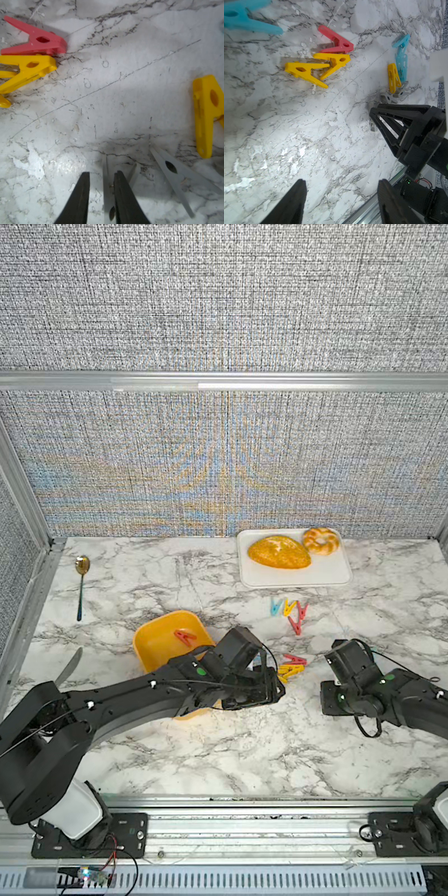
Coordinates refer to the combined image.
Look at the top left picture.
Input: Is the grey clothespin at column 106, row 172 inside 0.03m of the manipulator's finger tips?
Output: yes
